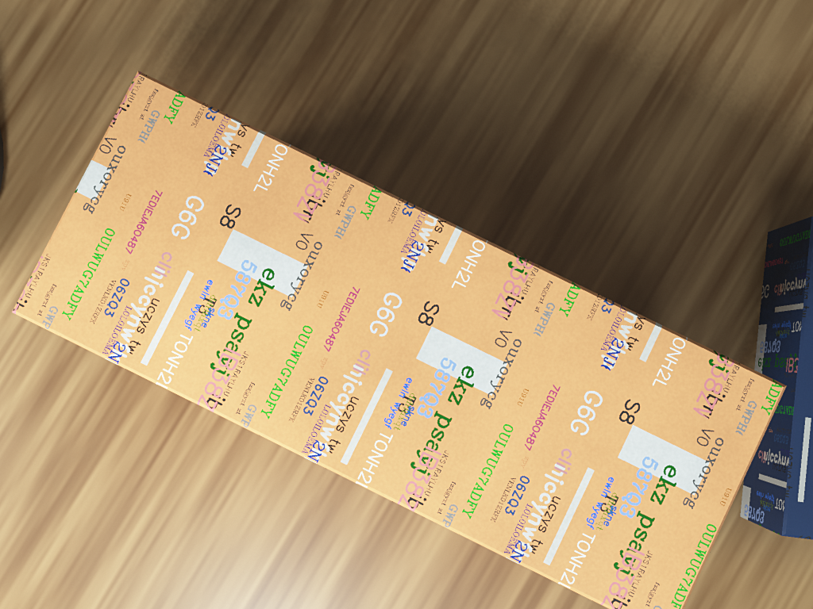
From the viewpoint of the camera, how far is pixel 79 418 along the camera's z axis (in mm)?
303

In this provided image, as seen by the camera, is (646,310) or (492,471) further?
(646,310)

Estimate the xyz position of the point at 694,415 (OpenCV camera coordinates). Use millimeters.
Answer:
(69, 27, 206)

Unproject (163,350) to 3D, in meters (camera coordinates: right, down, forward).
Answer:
(-0.058, 0.011, 0.207)

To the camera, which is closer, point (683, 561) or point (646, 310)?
point (683, 561)

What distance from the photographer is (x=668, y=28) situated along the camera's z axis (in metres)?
0.31

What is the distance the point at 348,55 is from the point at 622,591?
0.20m

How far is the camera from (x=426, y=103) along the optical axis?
1.019 ft

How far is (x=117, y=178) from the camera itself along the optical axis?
0.689ft

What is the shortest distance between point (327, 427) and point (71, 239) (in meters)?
0.08

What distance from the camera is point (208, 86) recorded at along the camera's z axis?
311mm

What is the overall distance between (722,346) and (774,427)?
3.5cm

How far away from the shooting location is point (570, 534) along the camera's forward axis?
0.671 feet

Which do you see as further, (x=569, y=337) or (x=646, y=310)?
(x=646, y=310)

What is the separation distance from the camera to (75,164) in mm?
309

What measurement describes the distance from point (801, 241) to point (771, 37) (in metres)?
0.08

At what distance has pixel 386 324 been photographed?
0.21 meters

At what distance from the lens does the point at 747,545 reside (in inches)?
11.84

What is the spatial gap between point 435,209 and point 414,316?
0.11 m

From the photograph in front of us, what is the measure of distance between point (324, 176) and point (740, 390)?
0.369 feet

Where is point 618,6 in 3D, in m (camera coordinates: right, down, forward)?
(0.077, -0.108, 0.313)
